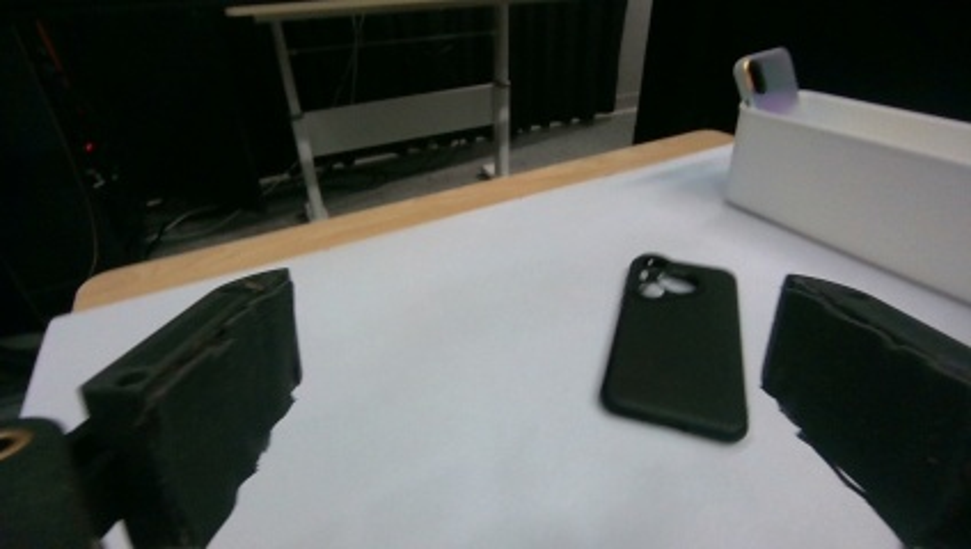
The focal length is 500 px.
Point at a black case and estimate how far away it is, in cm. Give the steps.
Location: (674, 348)
Edge pixels: (616, 331), (741, 359)
Size in the image = sqrt((741 - 616)^2 + (359 - 331)^2) = 128 px
Physical size: about 7.5 cm
Distance = focal length * physical size / size in the image = 500 * 7.5 / 128 = 29.3 cm
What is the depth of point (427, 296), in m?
0.373
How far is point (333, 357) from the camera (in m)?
0.319
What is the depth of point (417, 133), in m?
1.868
